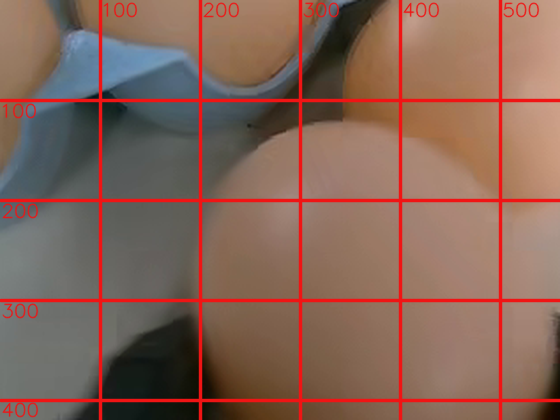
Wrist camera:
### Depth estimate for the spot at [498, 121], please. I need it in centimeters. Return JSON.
{"estimate_cm": 9.1}

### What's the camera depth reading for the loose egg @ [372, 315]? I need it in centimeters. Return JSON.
{"estimate_cm": 7.0}

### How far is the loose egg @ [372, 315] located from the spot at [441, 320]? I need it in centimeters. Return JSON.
{"estimate_cm": 0.7}

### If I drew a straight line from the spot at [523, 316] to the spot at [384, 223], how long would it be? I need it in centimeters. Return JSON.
{"estimate_cm": 1.9}

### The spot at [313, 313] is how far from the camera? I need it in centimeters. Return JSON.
{"estimate_cm": 7.1}

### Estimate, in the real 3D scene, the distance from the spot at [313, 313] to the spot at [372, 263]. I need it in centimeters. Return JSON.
{"estimate_cm": 0.8}

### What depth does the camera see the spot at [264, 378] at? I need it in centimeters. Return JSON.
{"estimate_cm": 7.3}

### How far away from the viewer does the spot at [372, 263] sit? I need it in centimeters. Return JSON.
{"estimate_cm": 7.2}

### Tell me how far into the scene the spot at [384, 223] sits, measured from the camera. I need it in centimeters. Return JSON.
{"estimate_cm": 7.5}

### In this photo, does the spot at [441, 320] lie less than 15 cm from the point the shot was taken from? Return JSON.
{"estimate": true}

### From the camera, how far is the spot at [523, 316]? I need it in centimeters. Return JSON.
{"estimate_cm": 7.4}

